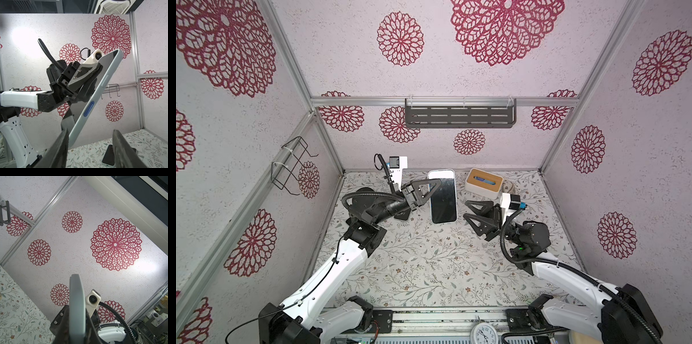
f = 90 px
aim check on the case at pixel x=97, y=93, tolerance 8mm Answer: No
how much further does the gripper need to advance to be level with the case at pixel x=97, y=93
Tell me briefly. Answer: 46mm forward.
